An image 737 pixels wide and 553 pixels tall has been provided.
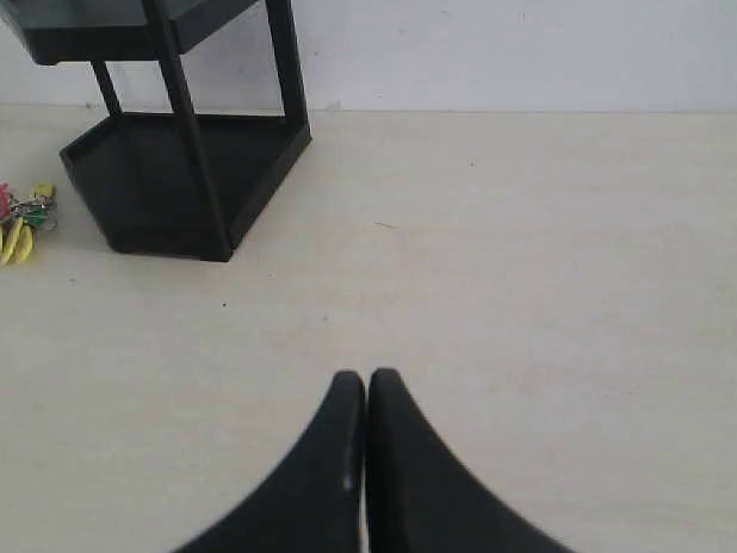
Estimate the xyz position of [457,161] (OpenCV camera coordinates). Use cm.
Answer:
(8.6, -11.2, 56.7)

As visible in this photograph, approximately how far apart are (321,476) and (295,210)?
0.454 m

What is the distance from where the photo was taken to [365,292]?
0.421m

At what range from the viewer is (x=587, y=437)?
0.311m

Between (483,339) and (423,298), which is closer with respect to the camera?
(483,339)

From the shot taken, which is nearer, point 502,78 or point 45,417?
point 45,417

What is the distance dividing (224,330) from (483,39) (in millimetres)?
411

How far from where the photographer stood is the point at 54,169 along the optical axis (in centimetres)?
62.6

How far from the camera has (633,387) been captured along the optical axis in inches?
13.13

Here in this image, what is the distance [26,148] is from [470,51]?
1.683ft

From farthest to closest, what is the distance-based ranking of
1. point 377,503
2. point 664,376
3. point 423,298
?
point 423,298 > point 664,376 > point 377,503

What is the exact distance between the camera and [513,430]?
1.043ft

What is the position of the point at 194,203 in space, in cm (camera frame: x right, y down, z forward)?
(-15.1, -6.4, 51.2)

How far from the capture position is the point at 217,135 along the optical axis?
0.628 m

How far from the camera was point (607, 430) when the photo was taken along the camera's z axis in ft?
1.029

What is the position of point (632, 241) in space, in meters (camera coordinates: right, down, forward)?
(0.197, -0.026, 0.440)

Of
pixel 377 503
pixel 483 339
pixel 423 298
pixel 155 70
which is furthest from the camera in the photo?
pixel 155 70

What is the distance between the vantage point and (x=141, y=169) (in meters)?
0.575

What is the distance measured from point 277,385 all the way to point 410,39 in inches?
16.83

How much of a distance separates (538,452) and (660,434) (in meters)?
0.064

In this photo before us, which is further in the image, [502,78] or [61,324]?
[502,78]

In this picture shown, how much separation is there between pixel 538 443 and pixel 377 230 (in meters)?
0.228

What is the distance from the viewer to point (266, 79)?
686 millimetres
